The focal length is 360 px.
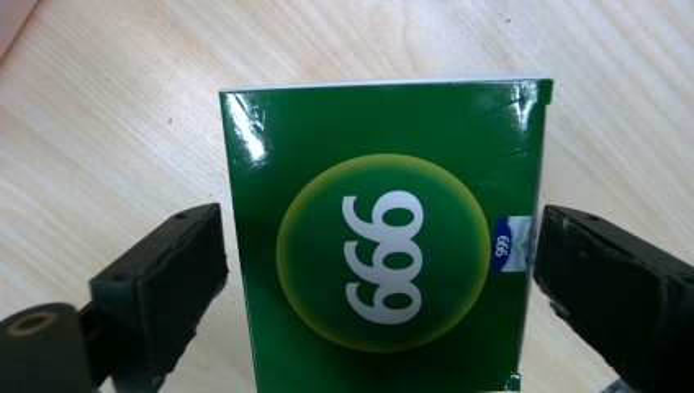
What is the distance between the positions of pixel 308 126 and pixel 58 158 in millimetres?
151

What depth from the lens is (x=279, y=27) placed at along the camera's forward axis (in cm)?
14.5

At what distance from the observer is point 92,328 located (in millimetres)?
60

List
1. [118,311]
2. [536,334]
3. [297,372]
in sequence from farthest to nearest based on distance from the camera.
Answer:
[536,334]
[297,372]
[118,311]

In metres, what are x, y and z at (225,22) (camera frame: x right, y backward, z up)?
(-0.050, -0.145, 0.071)

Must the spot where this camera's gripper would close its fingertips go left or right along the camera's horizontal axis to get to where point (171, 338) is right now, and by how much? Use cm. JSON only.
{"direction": "left", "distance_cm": 4.3}

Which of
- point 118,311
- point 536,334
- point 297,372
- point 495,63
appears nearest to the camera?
point 118,311

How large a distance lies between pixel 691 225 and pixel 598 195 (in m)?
0.048

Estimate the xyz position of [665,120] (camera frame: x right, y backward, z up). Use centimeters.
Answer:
(13.9, -15.4, 3.3)

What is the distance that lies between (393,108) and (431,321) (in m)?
0.059

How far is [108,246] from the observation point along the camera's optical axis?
0.560ft

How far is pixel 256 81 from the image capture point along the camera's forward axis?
0.151m

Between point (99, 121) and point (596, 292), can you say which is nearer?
point (596, 292)

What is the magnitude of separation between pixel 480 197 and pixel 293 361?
0.194ft

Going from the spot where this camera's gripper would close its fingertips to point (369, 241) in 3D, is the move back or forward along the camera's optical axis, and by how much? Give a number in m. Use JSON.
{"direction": "back", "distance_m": 0.034}

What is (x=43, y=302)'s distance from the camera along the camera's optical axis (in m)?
0.178

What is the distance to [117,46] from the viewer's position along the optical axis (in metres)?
0.148

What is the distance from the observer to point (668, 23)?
145mm

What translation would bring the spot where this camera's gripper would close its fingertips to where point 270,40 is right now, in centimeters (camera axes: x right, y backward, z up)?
(-4.0, -3.4, 7.1)

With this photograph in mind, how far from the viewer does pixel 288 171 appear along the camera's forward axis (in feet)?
0.246

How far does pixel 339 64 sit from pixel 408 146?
89mm

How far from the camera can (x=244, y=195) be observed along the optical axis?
0.250 ft

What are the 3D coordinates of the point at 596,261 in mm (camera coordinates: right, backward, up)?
(51, -71, -13)

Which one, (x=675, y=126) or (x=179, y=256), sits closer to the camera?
(x=179, y=256)

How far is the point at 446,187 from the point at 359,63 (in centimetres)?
9.2

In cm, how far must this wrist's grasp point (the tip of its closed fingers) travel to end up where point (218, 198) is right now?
8.5
